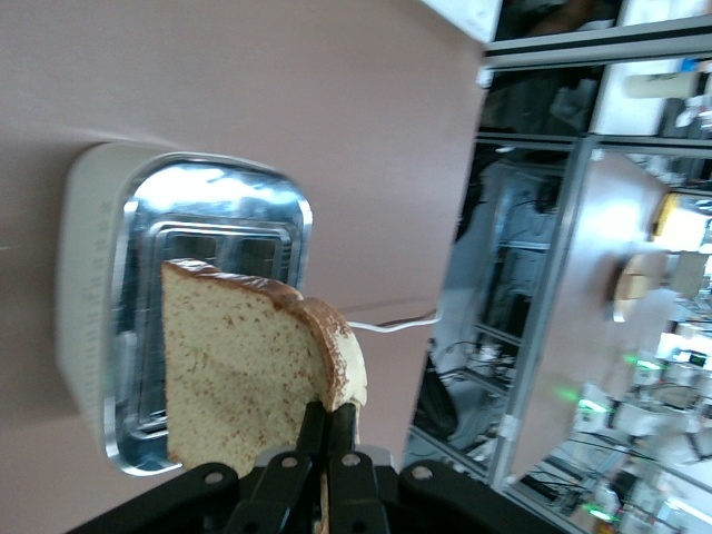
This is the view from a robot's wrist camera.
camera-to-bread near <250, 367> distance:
0.175 metres.
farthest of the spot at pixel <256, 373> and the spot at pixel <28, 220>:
The spot at pixel <28, 220>.
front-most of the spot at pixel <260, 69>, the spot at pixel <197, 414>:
The spot at pixel <197, 414>.
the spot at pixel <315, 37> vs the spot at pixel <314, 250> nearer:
The spot at pixel <315, 37>.
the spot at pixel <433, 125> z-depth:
0.714 metres.
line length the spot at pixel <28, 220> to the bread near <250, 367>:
0.331 metres.
